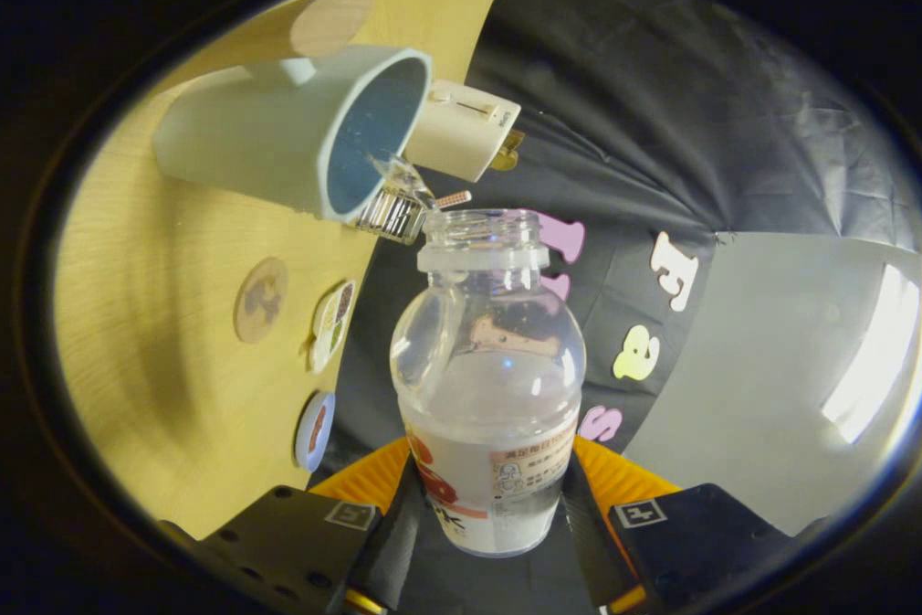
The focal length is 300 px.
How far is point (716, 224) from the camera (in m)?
1.056
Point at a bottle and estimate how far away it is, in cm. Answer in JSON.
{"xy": [487, 338], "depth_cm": 8.4}
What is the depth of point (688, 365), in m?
1.330
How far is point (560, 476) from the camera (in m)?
0.102
